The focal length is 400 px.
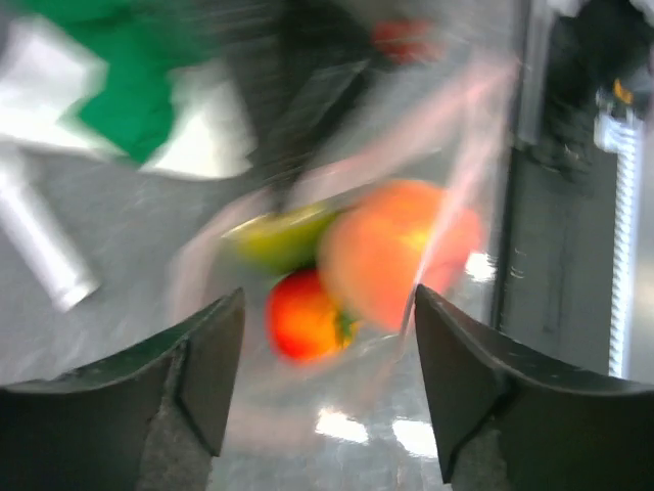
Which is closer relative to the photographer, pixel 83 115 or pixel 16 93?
pixel 83 115

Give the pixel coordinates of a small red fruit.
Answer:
[304,317]

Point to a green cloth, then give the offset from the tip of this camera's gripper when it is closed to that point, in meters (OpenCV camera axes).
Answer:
(123, 92), offset (-0.225, -0.185, 0.279)

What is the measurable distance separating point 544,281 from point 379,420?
231 mm

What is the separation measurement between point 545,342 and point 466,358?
0.39 meters

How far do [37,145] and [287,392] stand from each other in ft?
1.32

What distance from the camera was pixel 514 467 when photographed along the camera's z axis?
0.07 meters

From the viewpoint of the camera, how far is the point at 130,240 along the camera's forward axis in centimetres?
45.4

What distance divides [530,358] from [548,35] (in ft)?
1.74

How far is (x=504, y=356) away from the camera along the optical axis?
83 millimetres

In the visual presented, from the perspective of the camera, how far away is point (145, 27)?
0.41 meters

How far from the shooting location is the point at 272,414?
417 millimetres

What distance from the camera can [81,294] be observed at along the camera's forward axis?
1.386 feet

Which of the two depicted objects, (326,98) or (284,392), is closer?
(326,98)

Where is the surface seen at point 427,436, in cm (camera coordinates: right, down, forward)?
(9.7, 19.4, 40.9)

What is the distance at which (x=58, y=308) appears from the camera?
0.44 metres

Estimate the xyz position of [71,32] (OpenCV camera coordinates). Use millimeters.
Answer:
(-281, -230, 424)

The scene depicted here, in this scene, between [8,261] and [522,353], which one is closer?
[522,353]

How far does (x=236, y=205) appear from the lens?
458 millimetres
